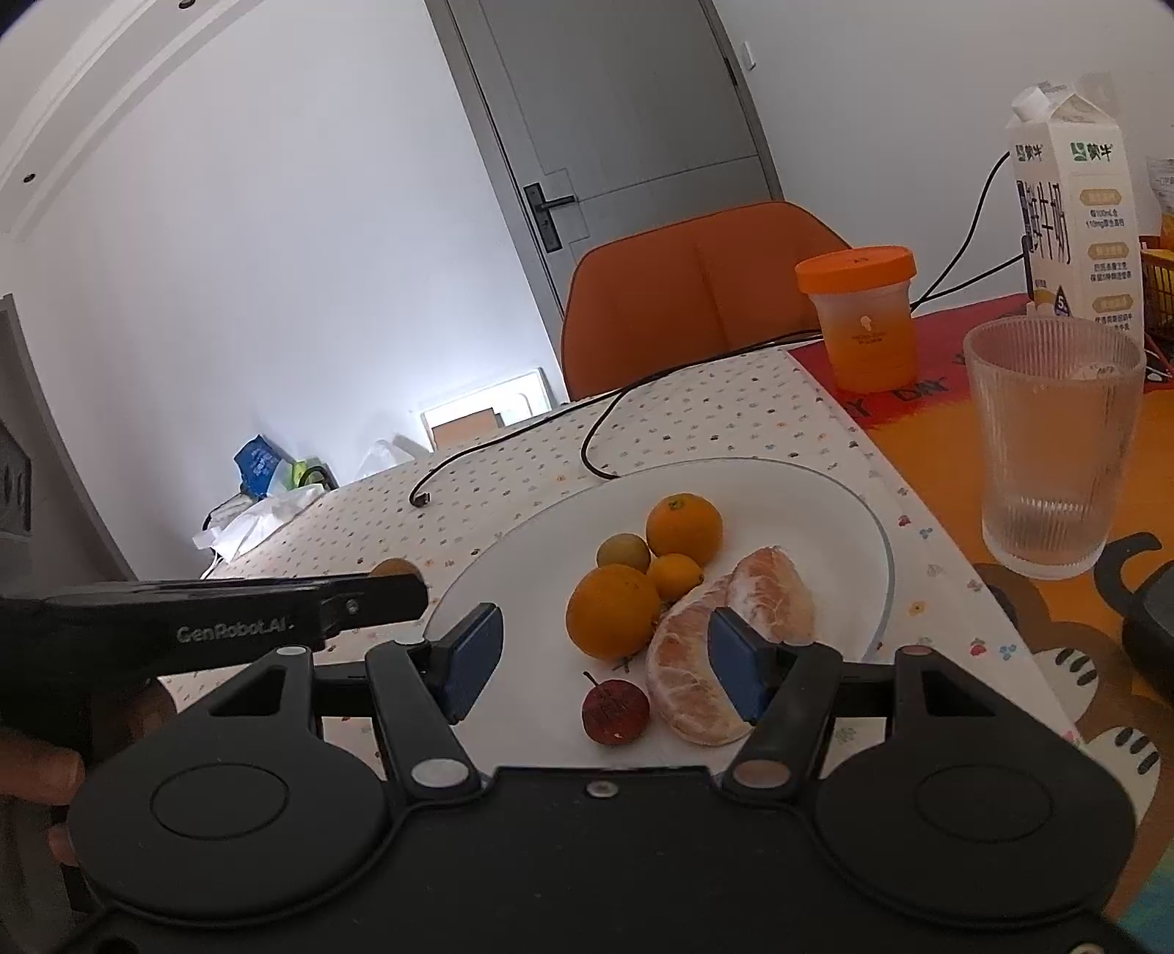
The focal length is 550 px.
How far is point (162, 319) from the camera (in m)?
1.625
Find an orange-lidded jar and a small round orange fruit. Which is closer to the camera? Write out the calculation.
Orange-lidded jar: at (858, 289), depth ≈ 35.7 cm
Small round orange fruit: at (613, 610), depth ≈ 22.1 cm
Compare the depths: 22.1 < 35.7
Answer: small round orange fruit
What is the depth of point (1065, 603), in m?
0.167
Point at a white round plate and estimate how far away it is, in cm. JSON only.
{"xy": [527, 717], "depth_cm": 21.5}
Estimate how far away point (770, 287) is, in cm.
74.4
